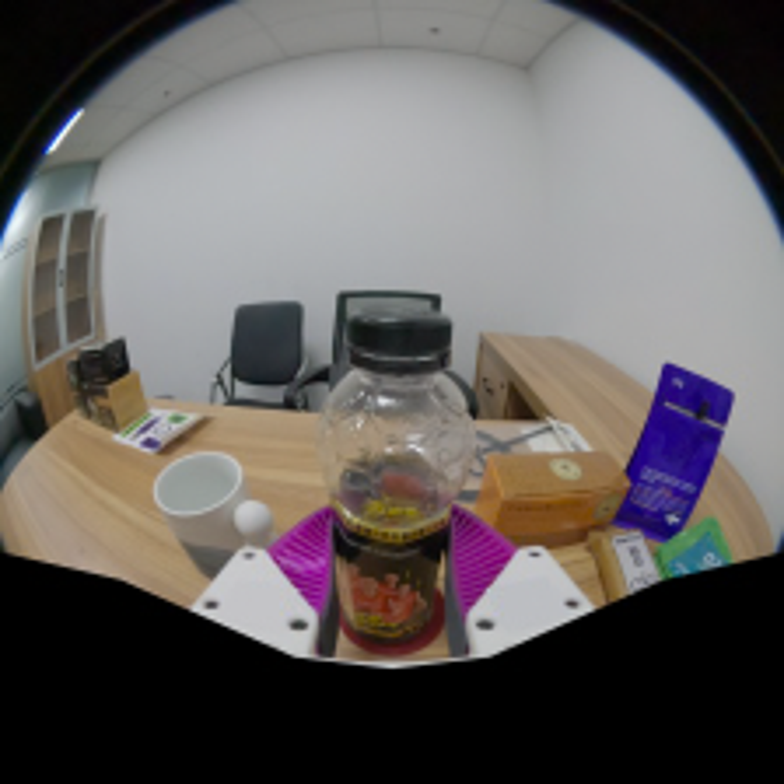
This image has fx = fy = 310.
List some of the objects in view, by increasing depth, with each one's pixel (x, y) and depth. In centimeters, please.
small brown box: [547, 498]; 23.3 cm
white mug: [204, 498]; 24.8 cm
black office chair: [351, 302]; 120.0 cm
black office chair: [267, 341]; 130.5 cm

